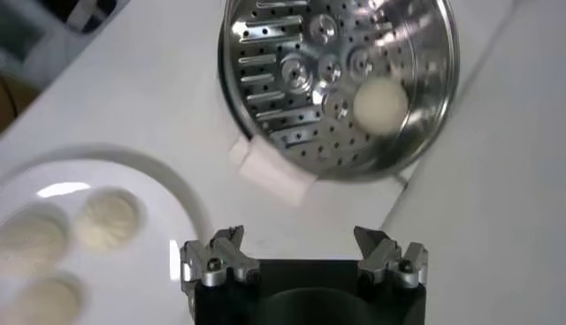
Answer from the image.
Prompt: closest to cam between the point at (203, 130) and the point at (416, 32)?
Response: The point at (416, 32).

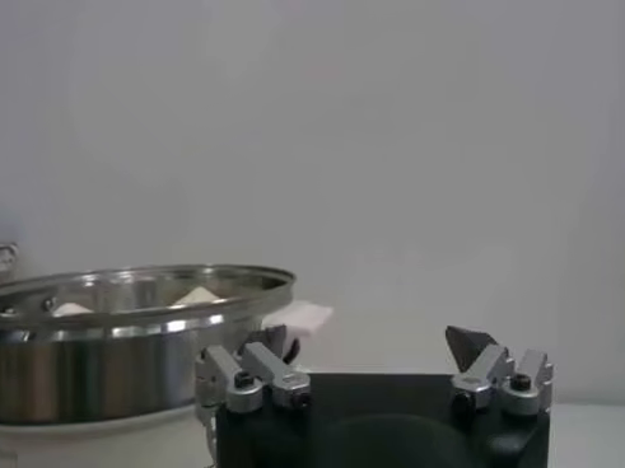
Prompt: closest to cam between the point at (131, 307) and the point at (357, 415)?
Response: The point at (357, 415).

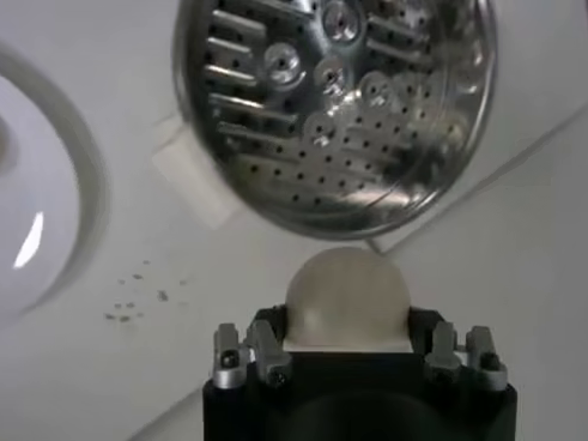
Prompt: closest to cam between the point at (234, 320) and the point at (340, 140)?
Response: The point at (340, 140).

